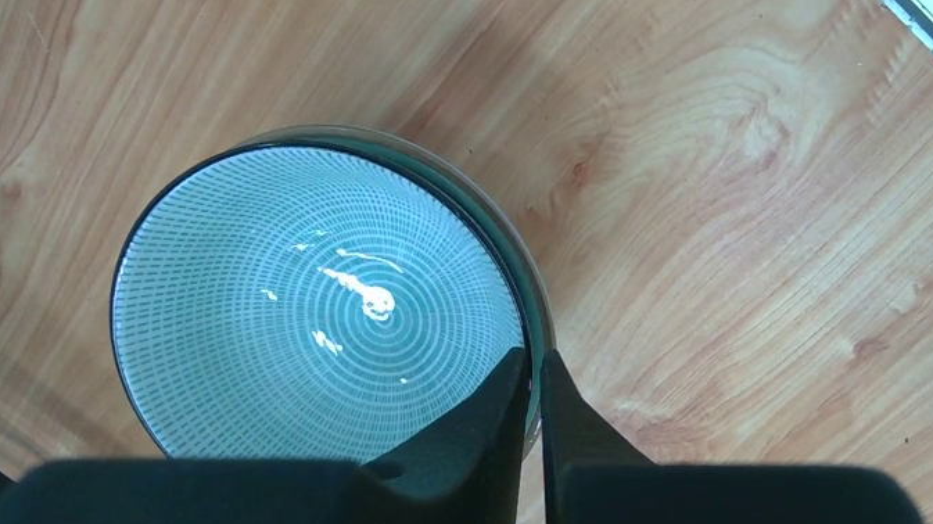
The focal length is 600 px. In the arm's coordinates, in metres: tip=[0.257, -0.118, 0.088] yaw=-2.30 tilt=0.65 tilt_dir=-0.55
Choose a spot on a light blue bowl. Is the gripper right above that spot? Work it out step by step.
Light blue bowl: pixel (319, 307)
Going straight down, the gripper lands at: (570, 291)
Offset right in the image ≈ -0.077 m
Offset up in the image ≈ 0.002 m
Image right, in the arm's axes = (cos(yaw), sin(yaw)) = (cos(-2.30), sin(-2.30)) = (-0.666, -0.746)
Image up, in the arm's axes = (-sin(yaw), cos(yaw)) = (0.746, -0.666)
Move = offset right · image right + offset up · image up = -0.077 · (-0.666, -0.746) + 0.002 · (0.746, -0.666) = (0.053, 0.056) m
Goal = tip + move = (0.257, -0.118) + (0.053, 0.056) = (0.310, -0.062) m
Distance to move = √(0.053² + 0.056²) = 0.077 m
Lined up (within 0.02 m)? 0.077 ≥ 0.02, so no
